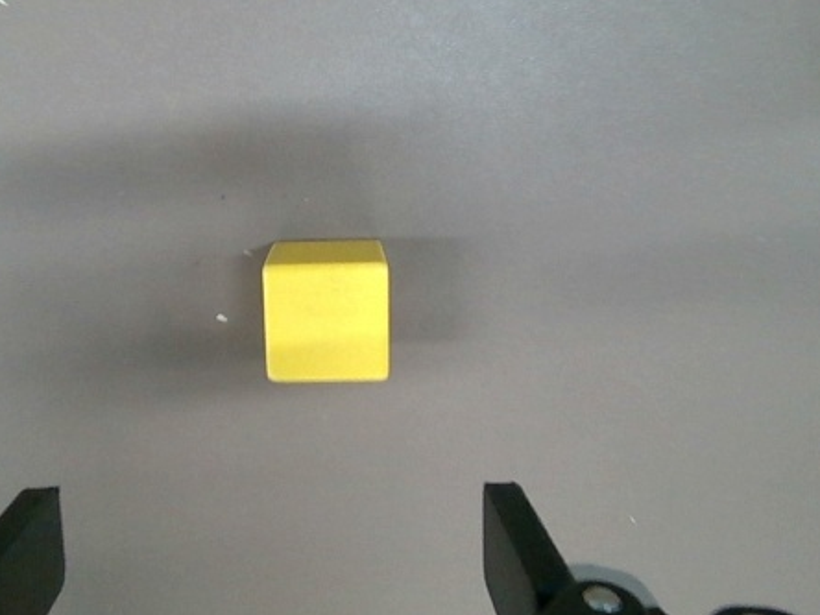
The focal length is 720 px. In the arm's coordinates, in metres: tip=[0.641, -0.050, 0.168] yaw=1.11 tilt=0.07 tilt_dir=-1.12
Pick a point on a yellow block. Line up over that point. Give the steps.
Yellow block: pixel (327, 311)
Where the gripper would land: (303, 332)
Offset right in the image ≈ 0.009 m
Offset up in the image ≈ 0.008 m
Image right, in the arm's axes = (cos(yaw), sin(yaw)) = (cos(1.11), sin(1.11)) = (0.445, 0.896)
Image up, in the arm's axes = (-sin(yaw), cos(yaw)) = (-0.896, 0.445)
Move = offset right · image right + offset up · image up = 0.009 · (0.445, 0.896) + 0.008 · (-0.896, 0.445) = (-0.003, 0.012) m
Goal = tip + move = (0.641, -0.050) + (-0.003, 0.012) = (0.638, -0.038) m
Distance to move = √((-0.003)² + 0.012²) = 0.012 m
Lined up already (within 0.02 m)? 0.012 < 0.02, so yes
